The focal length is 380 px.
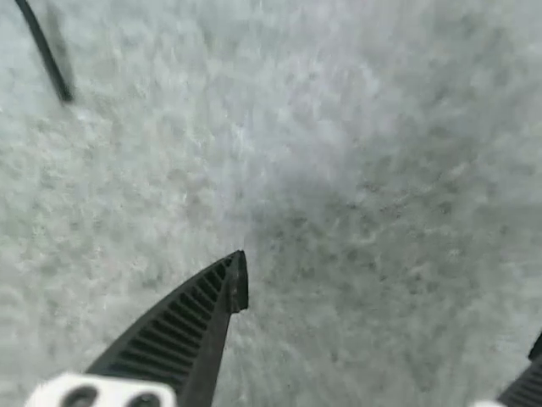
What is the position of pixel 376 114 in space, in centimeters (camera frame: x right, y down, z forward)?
(4.2, -3.2, 14.7)

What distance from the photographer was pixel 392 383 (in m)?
0.15

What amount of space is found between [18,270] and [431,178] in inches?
6.38

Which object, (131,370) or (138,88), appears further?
(138,88)

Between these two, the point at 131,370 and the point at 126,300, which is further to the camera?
the point at 126,300

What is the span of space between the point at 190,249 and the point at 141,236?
0.02m

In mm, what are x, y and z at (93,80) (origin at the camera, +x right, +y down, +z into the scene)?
(-64, -44, 143)

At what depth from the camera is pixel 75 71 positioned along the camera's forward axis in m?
0.14

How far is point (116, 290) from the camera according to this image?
5.68 inches

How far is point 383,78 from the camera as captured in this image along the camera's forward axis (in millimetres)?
147

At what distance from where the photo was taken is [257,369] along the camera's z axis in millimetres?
148

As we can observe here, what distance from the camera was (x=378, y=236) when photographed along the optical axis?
15.0 cm

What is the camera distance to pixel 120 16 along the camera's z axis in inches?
5.56

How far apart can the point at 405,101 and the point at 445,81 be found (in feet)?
0.06

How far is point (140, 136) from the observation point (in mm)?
143

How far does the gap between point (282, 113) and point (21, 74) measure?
0.323 feet

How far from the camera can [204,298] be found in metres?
0.10

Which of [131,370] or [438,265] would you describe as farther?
[438,265]

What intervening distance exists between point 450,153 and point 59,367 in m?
0.17

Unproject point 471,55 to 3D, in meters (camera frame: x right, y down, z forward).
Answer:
(0.078, -0.055, 0.149)

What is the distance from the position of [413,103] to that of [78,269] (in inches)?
5.59
